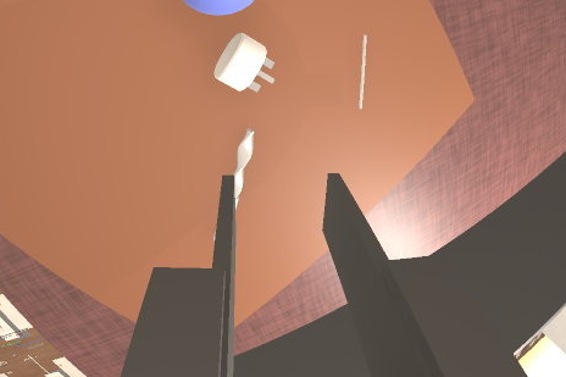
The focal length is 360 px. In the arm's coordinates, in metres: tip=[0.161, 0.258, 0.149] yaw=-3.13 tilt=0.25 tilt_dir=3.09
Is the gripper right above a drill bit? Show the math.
Drill bit: at (242, 162)
Where the gripper would land: (199, 90)
Offset right in the image ≈ 0.032 m
Offset up in the image ≈ -0.062 m
Image right, in the arm's axes = (cos(yaw), sin(yaw)) = (cos(-3.13), sin(-3.13)) = (-1.000, -0.012)
Image up, in the arm's axes = (-sin(yaw), cos(yaw)) = (0.012, -1.000)
Move = offset right × image right + offset up × image up = 0.032 × (-1.000, -0.012) + (-0.062) × (0.012, -1.000) = (-0.033, 0.062) m
Goal = tip + move = (0.161, 0.258) + (-0.033, 0.062) = (0.128, 0.320) m
Length of the move = √((-0.033)² + 0.062²) = 0.070 m
Lined up (within 0.02 m)? 0.070 ≥ 0.02, so no
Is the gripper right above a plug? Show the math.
Plug: at (243, 64)
Where the gripper would land: (199, 90)
Offset right in the image ≈ 0.027 m
Offset up in the image ≈ 0.026 m
Image right, in the arm's axes = (cos(yaw), sin(yaw)) = (cos(-3.13), sin(-3.13)) = (-1.000, -0.012)
Image up, in the arm's axes = (-sin(yaw), cos(yaw)) = (0.012, -1.000)
Move = offset right × image right + offset up × image up = 0.027 × (-1.000, -0.012) + 0.026 × (0.012, -1.000) = (-0.027, -0.026) m
Goal = tip + move = (0.161, 0.258) + (-0.027, -0.026) = (0.134, 0.232) m
Length of the move = √((-0.027)² + (-0.026)²) = 0.037 m
Lined up (within 0.02 m)? 0.037 ≥ 0.02, so no
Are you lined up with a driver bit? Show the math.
Driver bit: at (362, 71)
Where the gripper would land: (199, 90)
Offset right in the image ≈ 0.151 m
Offset up in the image ≈ 0.012 m
Image right, in the arm's axes = (cos(yaw), sin(yaw)) = (cos(-3.13), sin(-3.13)) = (-1.000, -0.012)
Image up, in the arm's axes = (-sin(yaw), cos(yaw)) = (0.012, -1.000)
Move = offset right × image right + offset up × image up = 0.151 × (-1.000, -0.012) + 0.012 × (0.012, -1.000) = (-0.151, -0.014) m
Goal = tip + move = (0.161, 0.258) + (-0.151, -0.014) = (0.010, 0.244) m
Length of the move = √((-0.151)² + (-0.014)²) = 0.152 m
Lined up (within 0.02 m)? 0.152 ≥ 0.02, so no
